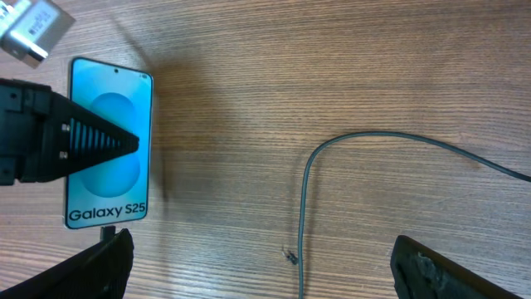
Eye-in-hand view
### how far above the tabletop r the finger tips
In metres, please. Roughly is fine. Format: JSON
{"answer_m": 0.16}

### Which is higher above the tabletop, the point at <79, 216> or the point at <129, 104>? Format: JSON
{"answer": "point at <79, 216>"}

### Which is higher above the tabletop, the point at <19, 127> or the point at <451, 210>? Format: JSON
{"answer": "point at <19, 127>"}

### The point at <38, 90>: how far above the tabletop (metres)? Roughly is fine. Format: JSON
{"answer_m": 0.11}

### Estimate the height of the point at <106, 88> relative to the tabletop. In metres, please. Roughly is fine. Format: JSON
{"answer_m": 0.05}

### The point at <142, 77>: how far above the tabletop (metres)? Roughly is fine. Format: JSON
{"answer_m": 0.03}

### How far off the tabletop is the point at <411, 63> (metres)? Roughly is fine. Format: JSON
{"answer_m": 0.00}

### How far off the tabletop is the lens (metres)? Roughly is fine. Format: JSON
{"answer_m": 0.25}

